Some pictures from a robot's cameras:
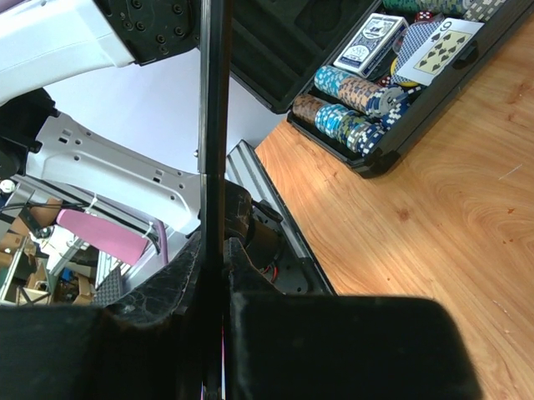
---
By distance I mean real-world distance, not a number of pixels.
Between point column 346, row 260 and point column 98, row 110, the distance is 51.4 centimetres.
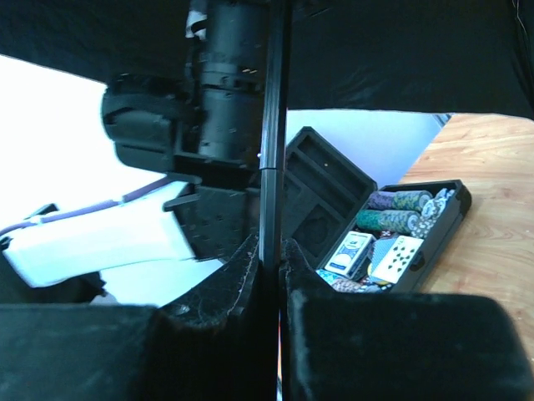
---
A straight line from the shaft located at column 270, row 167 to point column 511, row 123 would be 73.1 centimetres long.
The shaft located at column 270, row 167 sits 10.9 centimetres from the camera.
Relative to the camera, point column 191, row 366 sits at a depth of 4.9 centimetres.
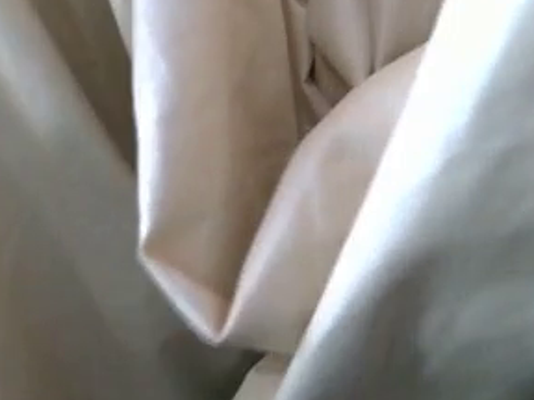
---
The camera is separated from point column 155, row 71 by 7.4 centimetres.
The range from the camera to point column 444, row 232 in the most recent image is 7.0 centimetres.
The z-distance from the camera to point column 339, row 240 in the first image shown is 46.1 centimetres.
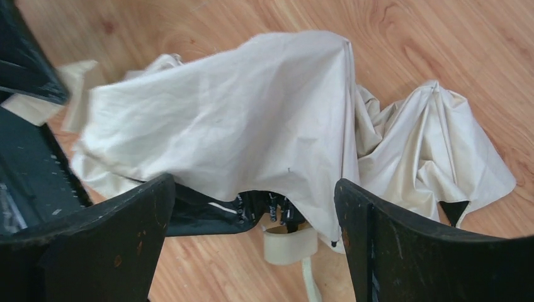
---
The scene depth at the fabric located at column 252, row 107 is 14.8 centimetres.
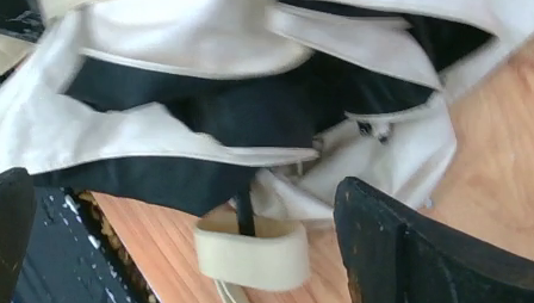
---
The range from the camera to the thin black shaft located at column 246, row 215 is 21.9 centimetres.
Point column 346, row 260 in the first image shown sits 43.9 centimetres from the camera.
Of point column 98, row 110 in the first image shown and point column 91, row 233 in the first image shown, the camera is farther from point column 91, row 233 in the first image shown.
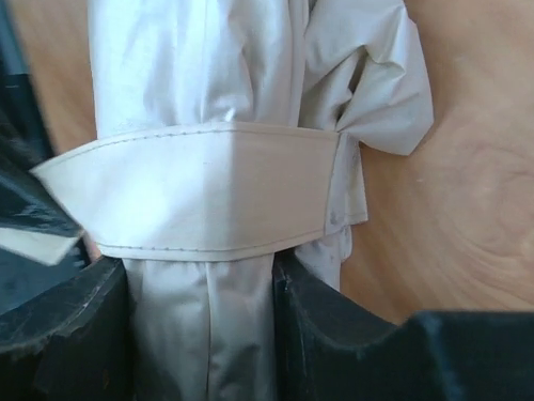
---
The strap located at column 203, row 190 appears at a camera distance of 10.0 centimetres.
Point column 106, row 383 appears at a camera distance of 10.1 centimetres.
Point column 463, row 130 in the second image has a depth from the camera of 76.3 centimetres.
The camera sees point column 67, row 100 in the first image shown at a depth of 61.1 centimetres.
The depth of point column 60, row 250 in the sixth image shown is 19.0 centimetres.
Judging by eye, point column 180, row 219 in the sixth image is 10.1 centimetres from the camera.
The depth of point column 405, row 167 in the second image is 87.2 centimetres.
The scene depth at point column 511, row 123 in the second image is 65.4 centimetres.
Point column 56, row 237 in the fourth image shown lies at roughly 6.8 centimetres from the camera.
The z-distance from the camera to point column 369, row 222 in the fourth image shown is 9.8 centimetres.
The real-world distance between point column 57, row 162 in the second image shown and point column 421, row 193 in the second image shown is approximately 66.8 centimetres.
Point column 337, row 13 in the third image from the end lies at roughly 27.7 centimetres from the camera.
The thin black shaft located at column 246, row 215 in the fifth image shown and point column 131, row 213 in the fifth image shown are 7.4 centimetres apart.
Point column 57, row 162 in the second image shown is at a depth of 68.5 centimetres.
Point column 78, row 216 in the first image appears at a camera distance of 75.1 centimetres.
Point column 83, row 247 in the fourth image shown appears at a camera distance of 7.6 centimetres.
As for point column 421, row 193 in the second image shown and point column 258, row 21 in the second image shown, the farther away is point column 421, row 193 in the second image shown.
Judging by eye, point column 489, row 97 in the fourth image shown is 25.7 centimetres from the camera.
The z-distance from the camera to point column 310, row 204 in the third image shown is 7.6 centimetres.
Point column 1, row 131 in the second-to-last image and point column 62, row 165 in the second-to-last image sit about 3.0 centimetres from each other.
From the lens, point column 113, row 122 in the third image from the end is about 14.1 centimetres away.
